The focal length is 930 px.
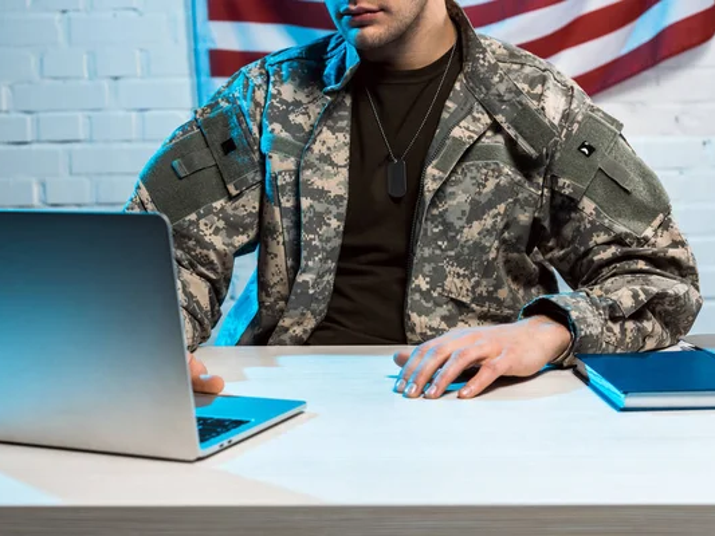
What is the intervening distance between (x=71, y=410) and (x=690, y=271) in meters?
0.87

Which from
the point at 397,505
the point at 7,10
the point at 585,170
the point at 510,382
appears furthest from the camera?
the point at 7,10

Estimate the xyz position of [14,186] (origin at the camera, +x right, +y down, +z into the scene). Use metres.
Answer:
(-0.84, -0.20, 2.26)

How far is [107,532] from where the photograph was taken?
57 cm

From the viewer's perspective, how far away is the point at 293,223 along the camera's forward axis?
4.47ft

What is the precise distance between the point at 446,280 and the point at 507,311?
12 centimetres

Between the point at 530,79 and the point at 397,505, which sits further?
the point at 530,79

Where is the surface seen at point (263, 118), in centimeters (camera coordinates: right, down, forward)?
(-14, -22, 138)

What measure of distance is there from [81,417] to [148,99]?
1655 mm

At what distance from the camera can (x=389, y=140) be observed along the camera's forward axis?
142 centimetres

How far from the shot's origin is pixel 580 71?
6.87ft

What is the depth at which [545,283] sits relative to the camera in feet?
4.78

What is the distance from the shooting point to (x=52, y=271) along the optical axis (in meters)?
0.60

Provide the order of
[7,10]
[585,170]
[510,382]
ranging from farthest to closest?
[7,10]
[585,170]
[510,382]

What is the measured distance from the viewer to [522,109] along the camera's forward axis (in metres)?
1.34

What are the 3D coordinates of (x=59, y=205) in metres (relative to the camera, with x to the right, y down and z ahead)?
(-0.72, -0.15, 2.26)

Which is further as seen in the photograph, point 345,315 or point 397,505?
point 345,315

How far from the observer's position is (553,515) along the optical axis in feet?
1.81

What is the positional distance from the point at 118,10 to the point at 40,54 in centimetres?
22

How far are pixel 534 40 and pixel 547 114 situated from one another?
823mm

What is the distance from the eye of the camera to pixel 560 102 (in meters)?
1.36

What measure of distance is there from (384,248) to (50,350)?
2.62 feet
